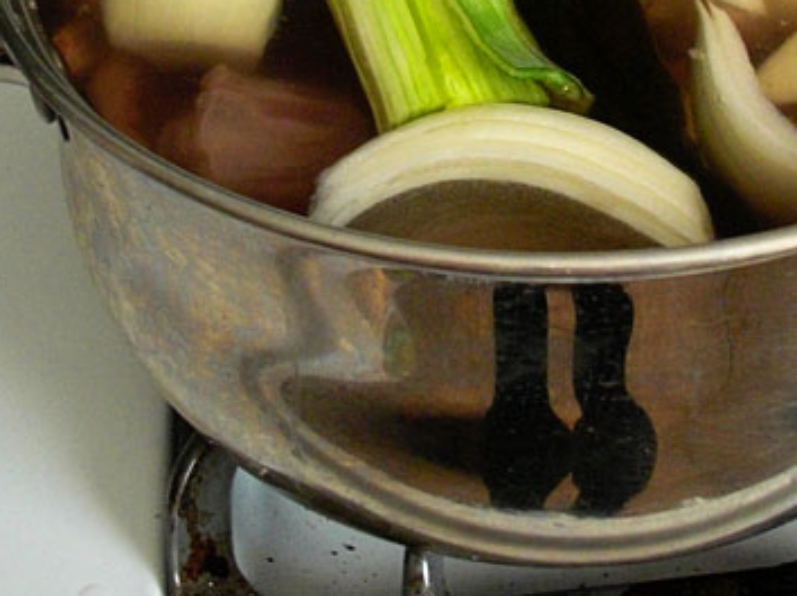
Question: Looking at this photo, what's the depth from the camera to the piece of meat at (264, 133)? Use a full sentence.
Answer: From where the picture was taken, the piece of meat at (264, 133) is about 475mm away.

